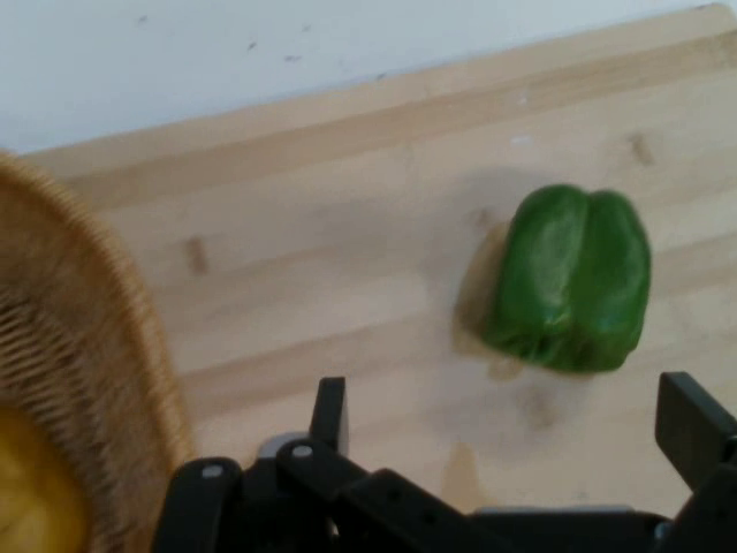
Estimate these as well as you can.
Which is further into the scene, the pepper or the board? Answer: The board is deeper.
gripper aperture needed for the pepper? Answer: I'd estimate 2.5 in.
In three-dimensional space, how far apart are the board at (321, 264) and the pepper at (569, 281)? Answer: About 5.1 in.
